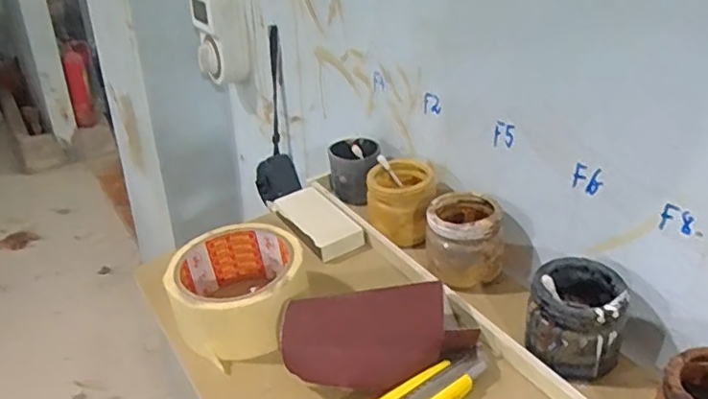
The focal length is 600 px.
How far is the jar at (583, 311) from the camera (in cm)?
37.5
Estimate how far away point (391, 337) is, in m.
0.365
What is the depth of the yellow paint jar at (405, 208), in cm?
50.3
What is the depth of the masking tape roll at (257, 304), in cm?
43.2
